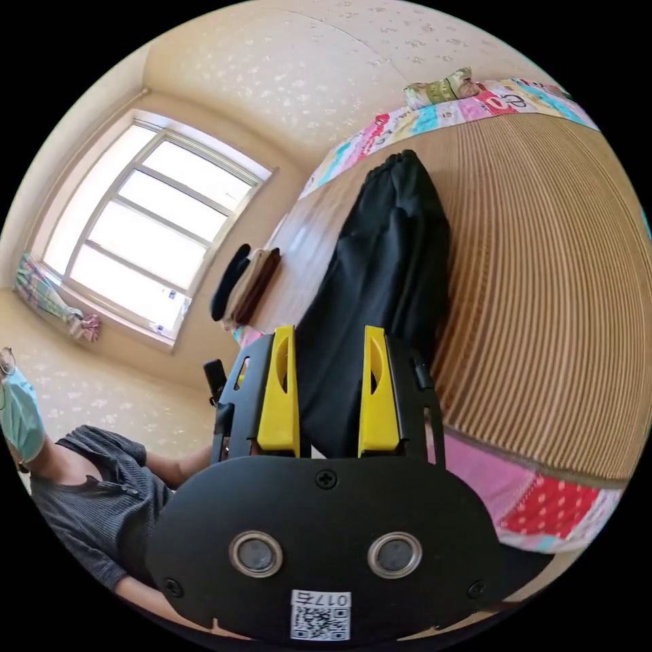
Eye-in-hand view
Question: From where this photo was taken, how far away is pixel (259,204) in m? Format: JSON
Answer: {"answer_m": 1.51}

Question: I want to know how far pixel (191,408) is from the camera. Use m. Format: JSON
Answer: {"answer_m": 1.27}

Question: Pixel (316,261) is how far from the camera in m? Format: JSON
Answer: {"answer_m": 0.55}

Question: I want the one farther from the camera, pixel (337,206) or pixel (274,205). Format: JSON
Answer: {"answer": "pixel (274,205)"}

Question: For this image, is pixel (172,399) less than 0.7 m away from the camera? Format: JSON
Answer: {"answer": false}

